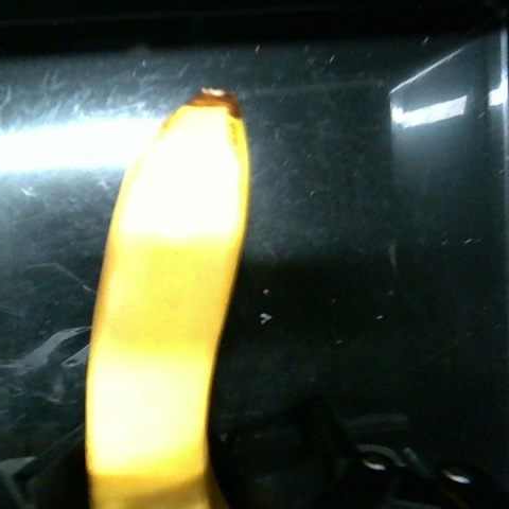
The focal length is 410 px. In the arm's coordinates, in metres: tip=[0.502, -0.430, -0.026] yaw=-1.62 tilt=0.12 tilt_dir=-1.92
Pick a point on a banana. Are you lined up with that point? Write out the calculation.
Banana: pixel (179, 214)
Spot straight below the gripper: (215, 414)
Gap right in the picture ≈ -0.009 m
Gap up in the picture ≈ 0.081 m
Picture right, in the arm's axes = (cos(yaw), sin(yaw)) = (cos(-1.62), sin(-1.62)) = (-0.049, -0.999)
Picture up, in the arm's axes = (-sin(yaw), cos(yaw)) = (0.999, -0.049)
Move = gap right · picture right + gap up · picture up = -0.009 · (-0.049, -0.999) + 0.081 · (0.999, -0.049) = (0.081, 0.005) m
Goal = tip + move = (0.502, -0.430) + (0.081, 0.005) = (0.583, -0.425) m
Distance to move = √(0.081² + 0.005²) = 0.081 m
Lined up (within 0.02 m)? 0.081 ≥ 0.02, so no
